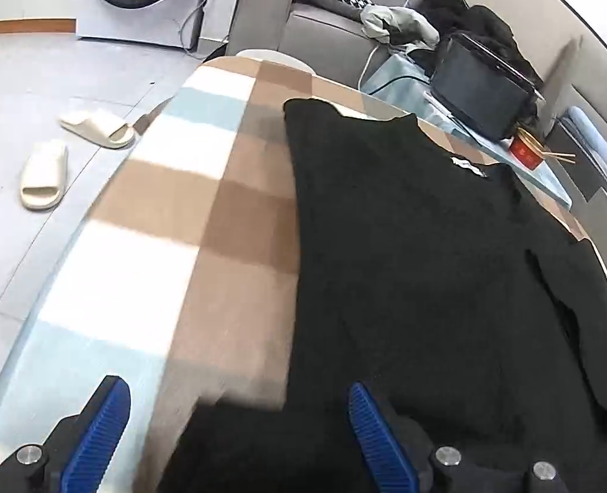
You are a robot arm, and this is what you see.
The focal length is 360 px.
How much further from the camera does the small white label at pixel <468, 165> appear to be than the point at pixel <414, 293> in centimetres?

17.6 cm.

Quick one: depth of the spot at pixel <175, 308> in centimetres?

14.4 cm.

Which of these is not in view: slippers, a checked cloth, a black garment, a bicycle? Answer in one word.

Bicycle

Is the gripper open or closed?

The gripper is open, with a wide gap between its two blue-padded fingers.

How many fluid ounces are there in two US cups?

Two US cups hold 16 US fluid ounces.

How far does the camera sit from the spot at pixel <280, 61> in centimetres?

109.4 cm.

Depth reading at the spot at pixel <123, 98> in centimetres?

102.8 cm.

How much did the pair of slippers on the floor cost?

Can't tell from the photo.

